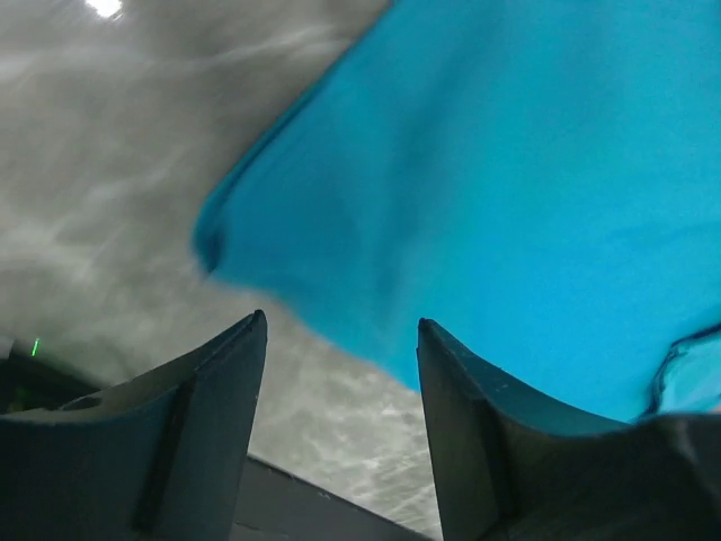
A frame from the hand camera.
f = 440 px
**What's the distance from the claw tips to the teal cloth at (x=499, y=171), in cm? Tell me briefly.**
Approximately 10.2 cm.

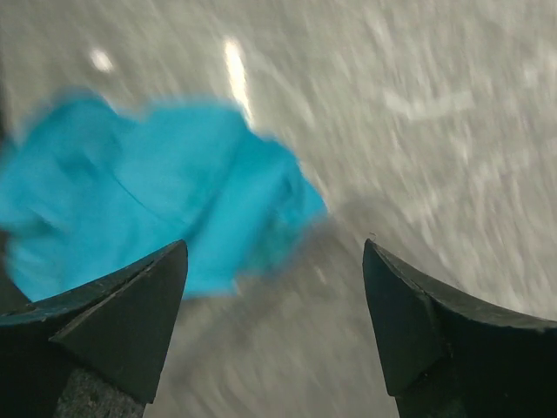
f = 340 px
**What's the distance from the claw tips to the teal cloth at (x=103, y=186), in cm? Tell me briefly.**
Approximately 22.3 cm.

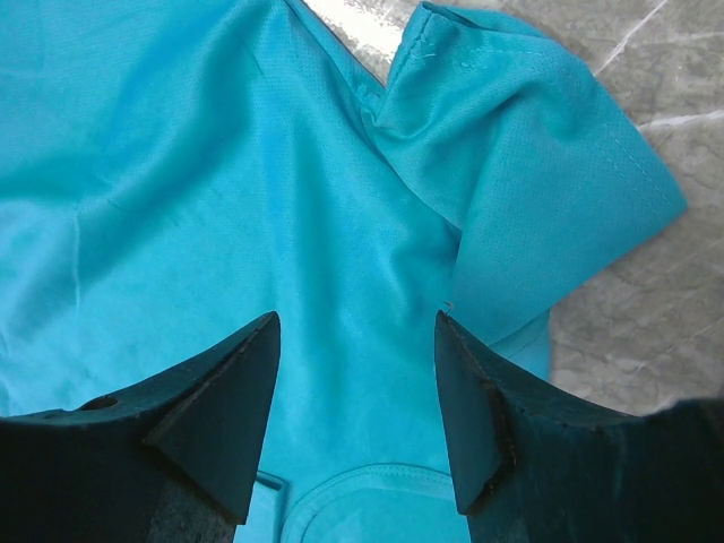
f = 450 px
**What's the distance from the claw tips to the teal cloth at (x=209, y=170), in cm? Tell me briefly.**
Approximately 12.8 cm.

